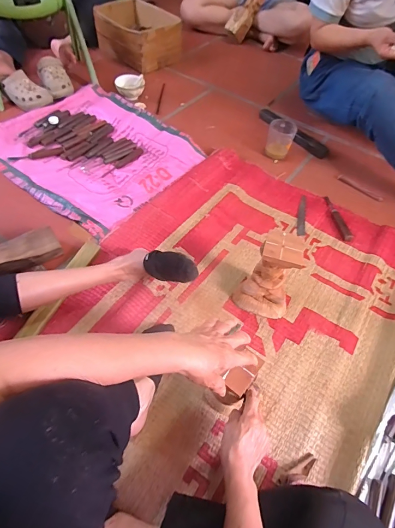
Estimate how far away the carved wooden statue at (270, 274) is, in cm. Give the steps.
Edge pixels: (293, 232), (257, 315)
Actual size ≈ 19.7 cm
Size in pixels = √((293 − 257)² + (315 − 232)²) = 90 px
Focal length ≈ 340 px
Distance = focal length × actual size ÷ size in pixels = 340 × 19.7 ÷ 90 = 74.4 cm
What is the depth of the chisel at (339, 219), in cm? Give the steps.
Edge pixels: (325, 196), (349, 241)
Actual size ≈ 14.3 cm
Size in pixels = √((349 − 325)² + (241 − 196)²) = 51 px
Distance = focal length × actual size ÷ size in pixels = 340 × 14.3 ÷ 51 = 95.3 cm
